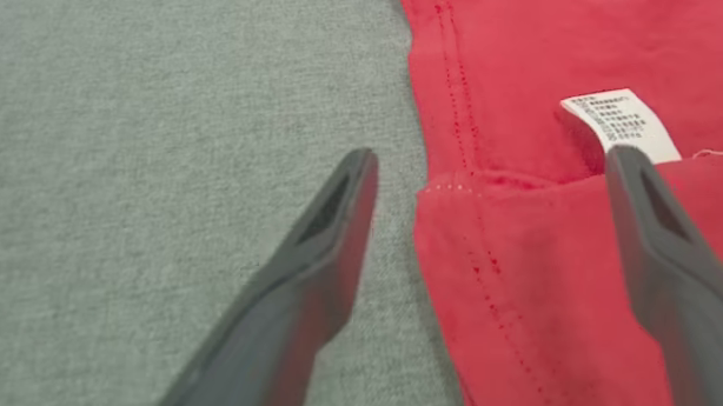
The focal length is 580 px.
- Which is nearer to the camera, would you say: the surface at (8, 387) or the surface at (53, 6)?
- the surface at (8, 387)
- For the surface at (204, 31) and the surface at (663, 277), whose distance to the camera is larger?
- the surface at (204, 31)
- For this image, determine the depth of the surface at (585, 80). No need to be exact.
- 18 centimeters
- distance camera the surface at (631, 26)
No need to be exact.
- 20 centimeters
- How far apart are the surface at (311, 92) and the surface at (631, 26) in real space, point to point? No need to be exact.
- 12 centimeters
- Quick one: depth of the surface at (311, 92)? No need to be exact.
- 20 centimeters
